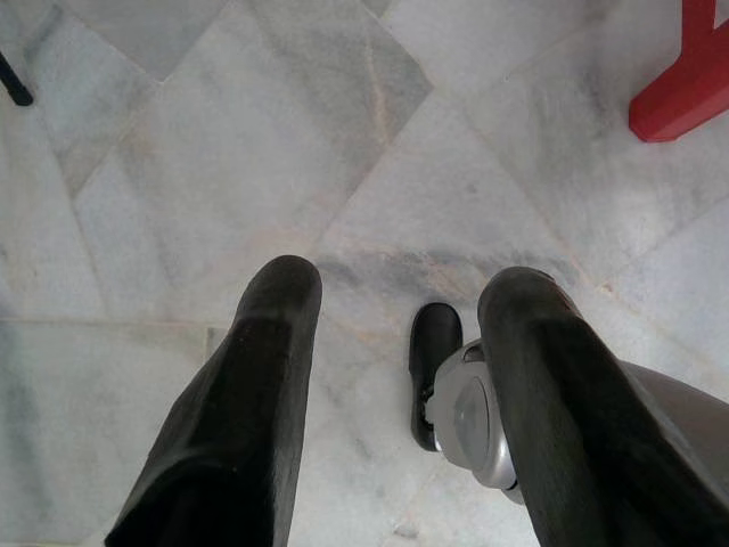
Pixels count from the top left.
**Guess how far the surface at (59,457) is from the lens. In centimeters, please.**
66.5

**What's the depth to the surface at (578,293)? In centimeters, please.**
64.8

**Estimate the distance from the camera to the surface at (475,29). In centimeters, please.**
67.2

